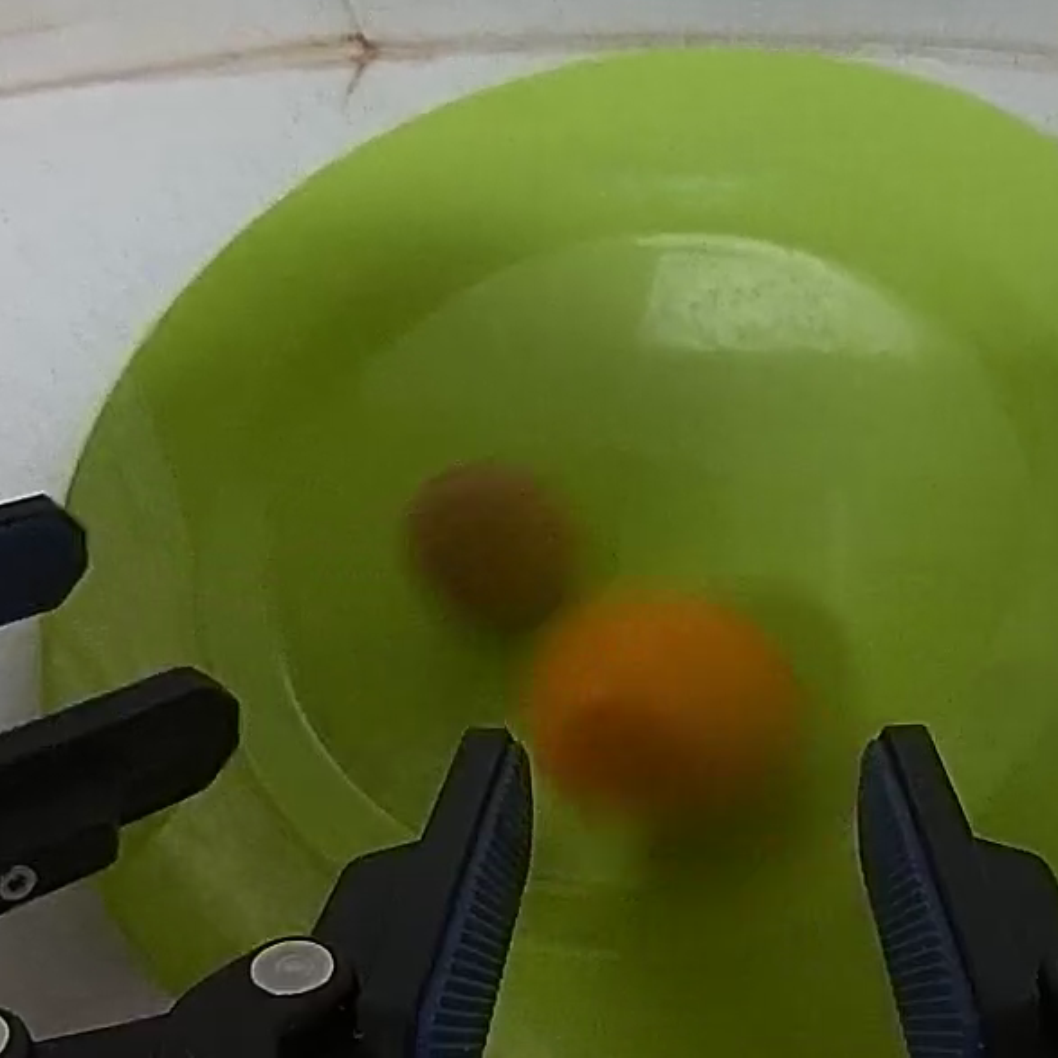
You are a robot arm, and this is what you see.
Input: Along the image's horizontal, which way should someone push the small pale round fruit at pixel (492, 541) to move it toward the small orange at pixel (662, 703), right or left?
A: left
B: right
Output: B
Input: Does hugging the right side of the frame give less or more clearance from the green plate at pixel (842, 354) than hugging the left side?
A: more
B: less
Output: B
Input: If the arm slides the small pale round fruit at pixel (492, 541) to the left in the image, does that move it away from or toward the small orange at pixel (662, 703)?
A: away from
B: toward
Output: A
